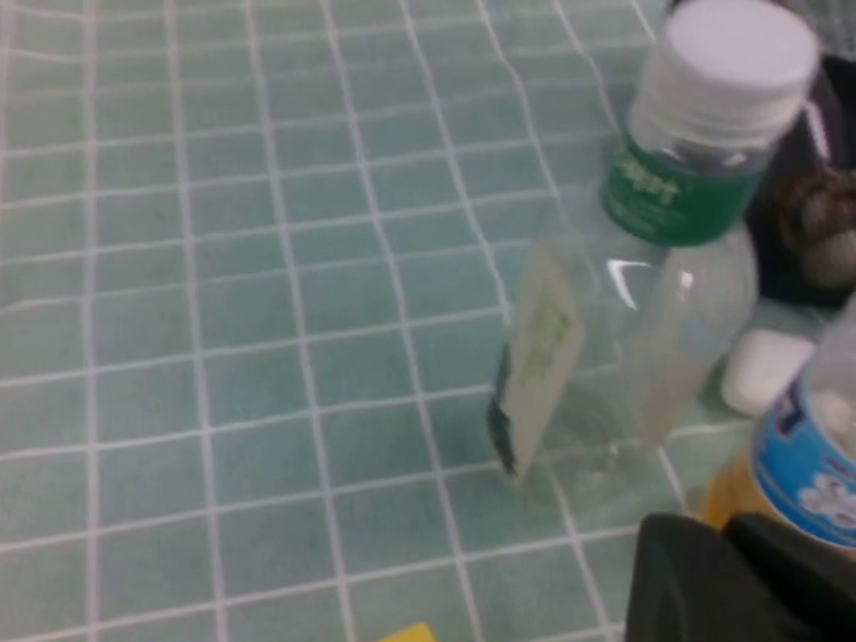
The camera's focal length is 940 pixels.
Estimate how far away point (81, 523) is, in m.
0.38
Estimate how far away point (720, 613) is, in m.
0.09
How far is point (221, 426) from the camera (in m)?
0.41
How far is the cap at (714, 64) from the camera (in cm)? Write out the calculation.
Physical size ≈ 3.8 cm
Edges: (657, 45), (806, 95)
Size in pixels = √((806 − 657)² + (95 − 45)²) = 157 px
Depth = focal length × physical size ÷ size in pixels = 940 × 3.8 ÷ 157 = 22.8 cm
